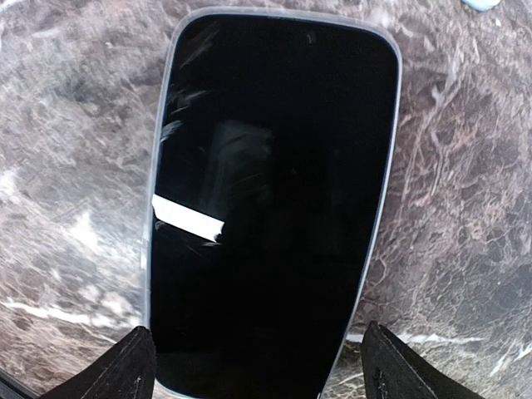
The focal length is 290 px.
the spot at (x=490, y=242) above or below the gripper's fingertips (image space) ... above
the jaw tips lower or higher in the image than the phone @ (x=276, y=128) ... lower
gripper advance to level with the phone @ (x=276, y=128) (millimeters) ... 31
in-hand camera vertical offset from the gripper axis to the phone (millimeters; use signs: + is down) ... -69
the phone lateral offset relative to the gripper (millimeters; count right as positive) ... 5
